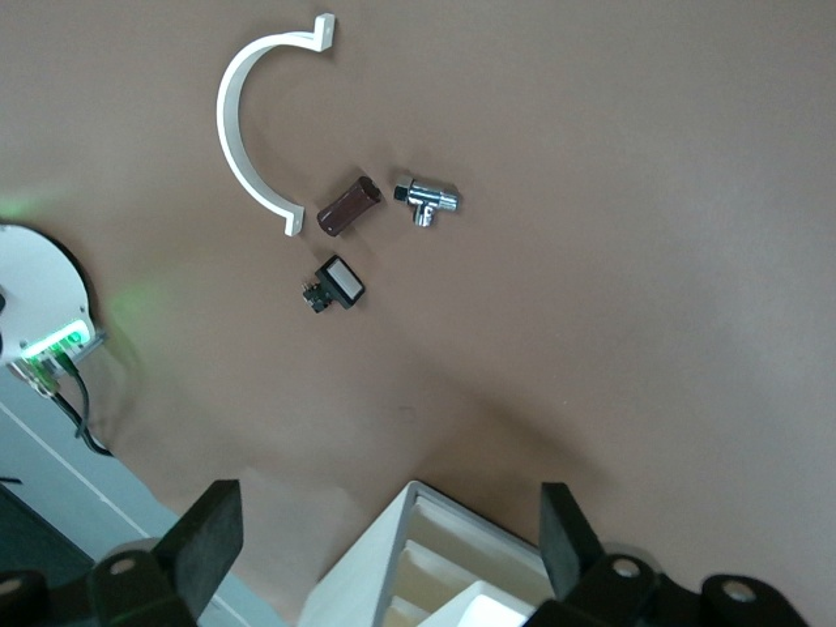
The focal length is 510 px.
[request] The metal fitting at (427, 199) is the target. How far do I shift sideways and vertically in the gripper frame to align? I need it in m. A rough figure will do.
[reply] Right 0.01 metres, up 0.14 metres
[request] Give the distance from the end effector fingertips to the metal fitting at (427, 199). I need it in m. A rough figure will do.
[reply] 0.34 metres
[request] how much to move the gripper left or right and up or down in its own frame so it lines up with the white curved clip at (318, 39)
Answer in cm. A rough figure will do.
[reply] Left 8 centimetres, up 27 centimetres
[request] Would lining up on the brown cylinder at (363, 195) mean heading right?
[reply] No
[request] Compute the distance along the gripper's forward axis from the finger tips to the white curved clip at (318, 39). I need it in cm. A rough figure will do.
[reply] 27 centimetres
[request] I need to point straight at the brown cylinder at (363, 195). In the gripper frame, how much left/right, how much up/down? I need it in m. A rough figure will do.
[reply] Left 0.04 metres, up 0.15 metres
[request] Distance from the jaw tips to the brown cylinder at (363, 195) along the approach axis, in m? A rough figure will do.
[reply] 0.32 metres
